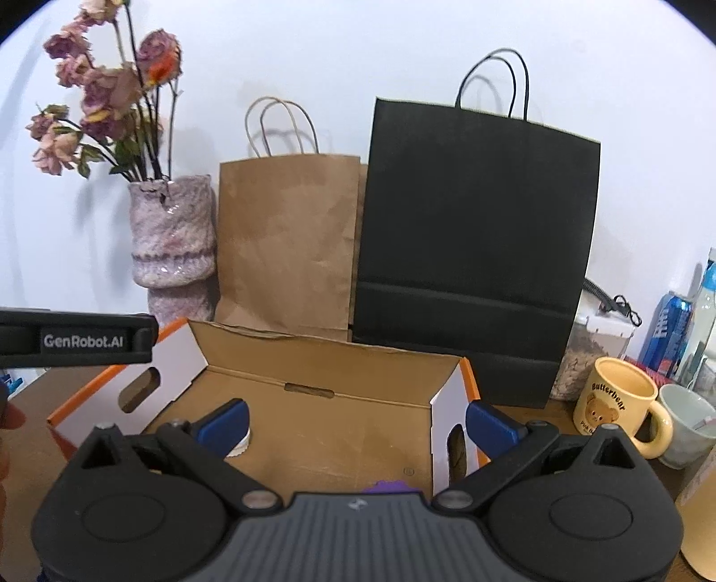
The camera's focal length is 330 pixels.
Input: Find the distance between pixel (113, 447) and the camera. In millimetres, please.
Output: 64
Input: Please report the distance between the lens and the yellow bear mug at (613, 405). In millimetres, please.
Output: 277
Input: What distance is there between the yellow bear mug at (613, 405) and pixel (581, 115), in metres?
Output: 0.387
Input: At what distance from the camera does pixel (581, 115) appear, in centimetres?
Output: 32.1
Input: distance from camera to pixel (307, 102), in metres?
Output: 0.384
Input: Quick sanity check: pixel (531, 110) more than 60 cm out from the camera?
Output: no
